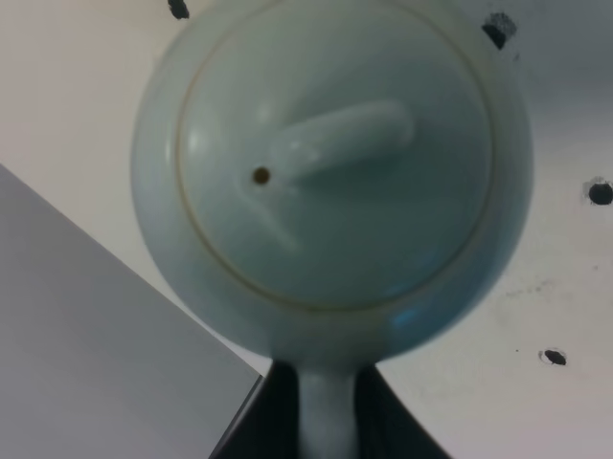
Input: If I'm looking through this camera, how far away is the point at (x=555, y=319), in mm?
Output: 250 mm
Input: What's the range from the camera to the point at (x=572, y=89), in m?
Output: 0.17 m
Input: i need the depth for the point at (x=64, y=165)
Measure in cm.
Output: 34 cm
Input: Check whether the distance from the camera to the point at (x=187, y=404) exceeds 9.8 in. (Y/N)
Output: Y
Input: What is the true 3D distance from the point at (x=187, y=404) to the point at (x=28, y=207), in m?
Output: 0.21 m
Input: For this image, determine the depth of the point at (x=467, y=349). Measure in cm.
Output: 29 cm
